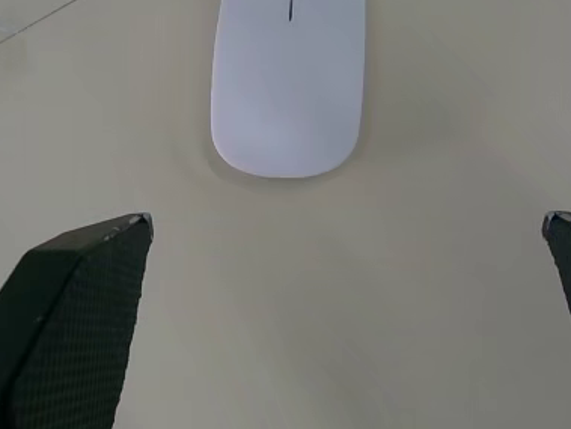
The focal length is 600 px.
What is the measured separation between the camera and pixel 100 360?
0.257 ft

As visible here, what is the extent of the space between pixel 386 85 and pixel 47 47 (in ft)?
0.553

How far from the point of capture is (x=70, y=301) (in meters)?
0.069

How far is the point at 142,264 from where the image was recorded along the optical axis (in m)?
0.102

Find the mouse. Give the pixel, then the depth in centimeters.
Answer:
(290, 54), 25.5 centimeters

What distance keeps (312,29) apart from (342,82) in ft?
0.104

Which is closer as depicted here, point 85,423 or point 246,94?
point 85,423

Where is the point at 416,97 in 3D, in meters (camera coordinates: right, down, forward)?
(0.053, -0.048, 0.237)

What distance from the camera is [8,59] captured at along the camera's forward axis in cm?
29.1

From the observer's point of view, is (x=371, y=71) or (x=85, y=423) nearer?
(x=85, y=423)

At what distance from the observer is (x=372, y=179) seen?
0.226 meters

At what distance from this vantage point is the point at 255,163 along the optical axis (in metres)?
0.240

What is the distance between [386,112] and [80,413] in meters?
0.189

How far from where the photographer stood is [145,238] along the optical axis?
0.102 metres

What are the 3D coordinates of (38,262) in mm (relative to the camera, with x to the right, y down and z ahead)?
(-30, 6, 73)

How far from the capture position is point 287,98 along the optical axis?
248 millimetres

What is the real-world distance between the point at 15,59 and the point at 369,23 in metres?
0.174
